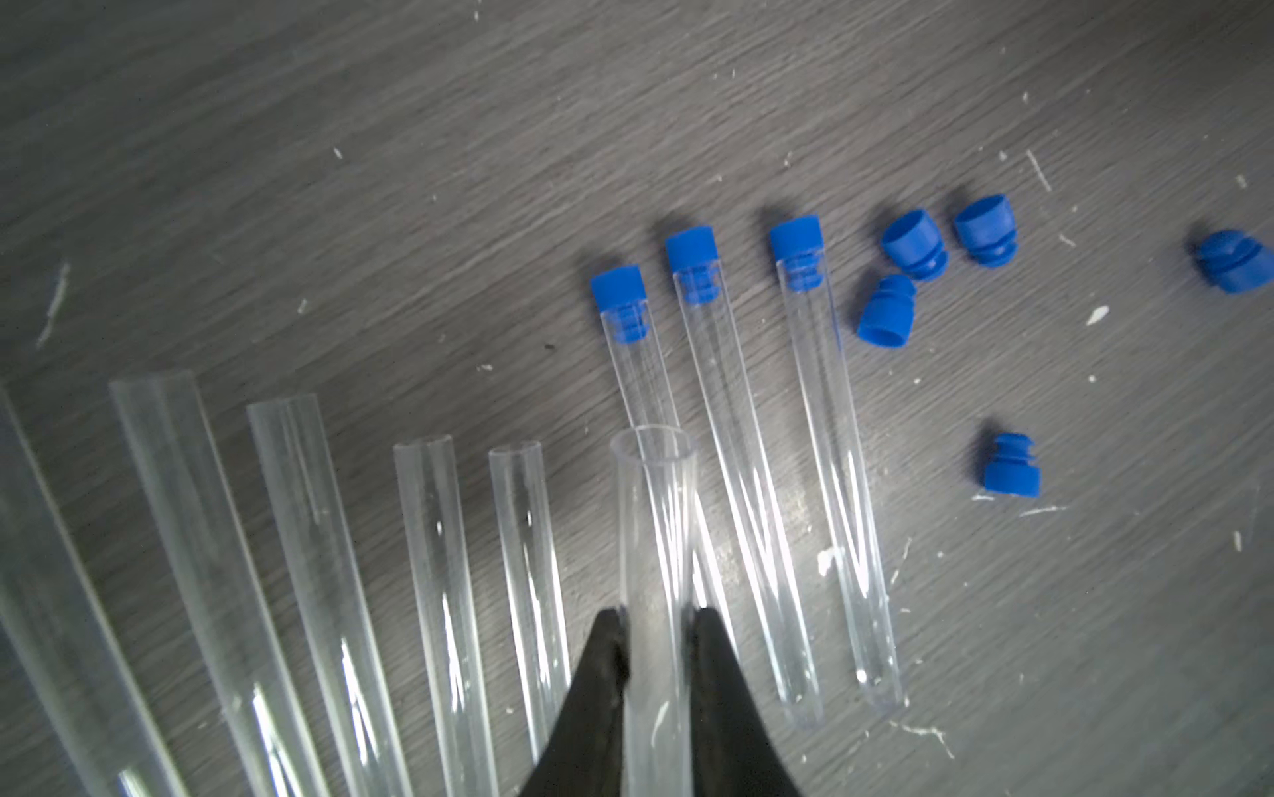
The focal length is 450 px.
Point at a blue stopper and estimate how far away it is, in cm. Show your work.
Pixel: (913, 239)
Edge pixels: (898, 219), (936, 277)
Size in the image = √((936 - 898)² + (277 - 219)²) = 69 px
True size ≈ 2.2 cm
Depth = focal length × true size / size in the image = 450 × 2.2 / 69 = 14.3 cm
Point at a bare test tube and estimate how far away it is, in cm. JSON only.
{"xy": [156, 402], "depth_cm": 12.3}
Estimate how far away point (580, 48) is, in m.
0.136
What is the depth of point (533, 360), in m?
0.139
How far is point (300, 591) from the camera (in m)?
0.132
